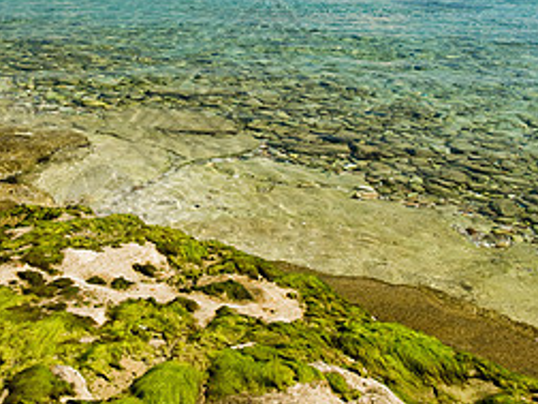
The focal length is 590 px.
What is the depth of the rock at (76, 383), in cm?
444.5
